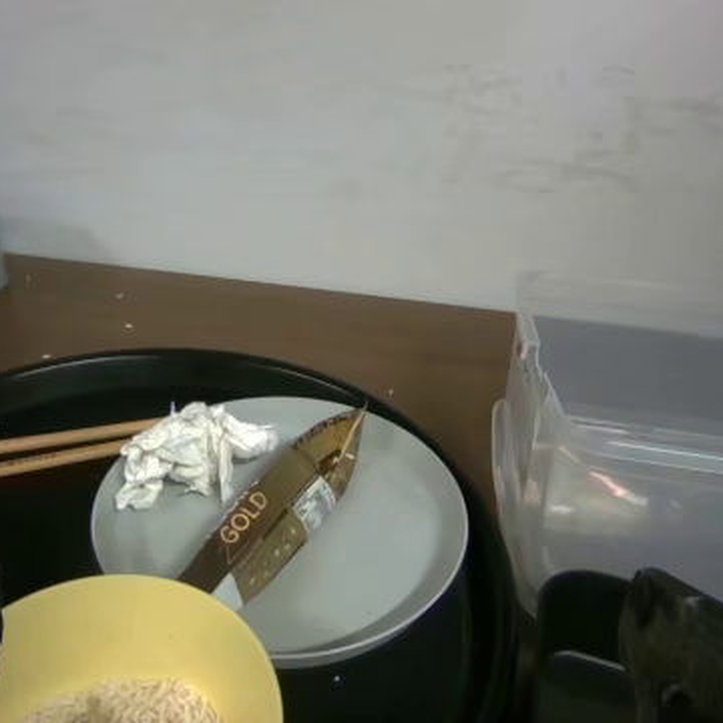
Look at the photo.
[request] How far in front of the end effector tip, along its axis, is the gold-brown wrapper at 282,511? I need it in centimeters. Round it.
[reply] Looking down the gripper's axis, the fingertips are behind the gold-brown wrapper at 282,511 by 20cm.
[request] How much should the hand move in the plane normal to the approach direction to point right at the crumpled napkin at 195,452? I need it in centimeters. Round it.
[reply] The alignment correction needed for the crumpled napkin at 195,452 in the gripper's own frame is 7cm to the left and 14cm down.
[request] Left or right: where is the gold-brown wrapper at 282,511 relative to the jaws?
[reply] Relative to the end effector, the gold-brown wrapper at 282,511 falls on the left.
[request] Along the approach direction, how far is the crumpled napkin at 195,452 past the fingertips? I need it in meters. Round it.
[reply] The approach-axis offset between the TCP and the crumpled napkin at 195,452 is 0.25m.
